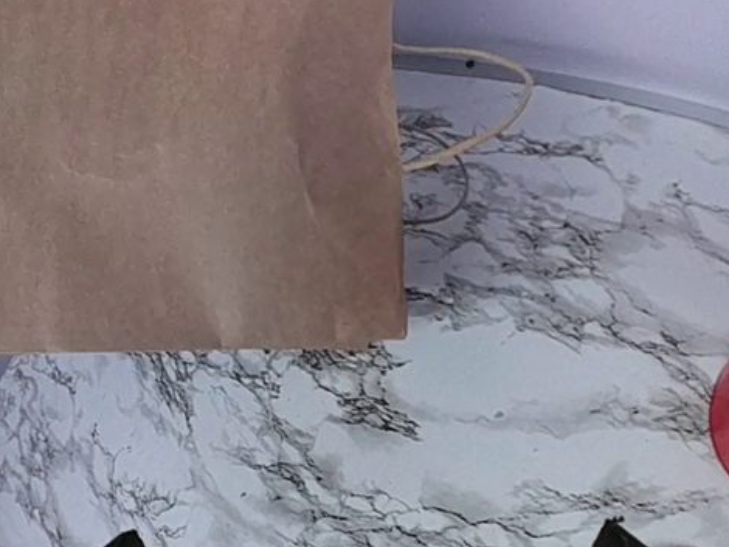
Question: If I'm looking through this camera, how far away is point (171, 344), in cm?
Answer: roughly 26.6 cm

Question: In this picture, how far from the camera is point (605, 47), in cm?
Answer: roughly 40.2 cm

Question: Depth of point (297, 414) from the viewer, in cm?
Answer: roughly 39.2 cm

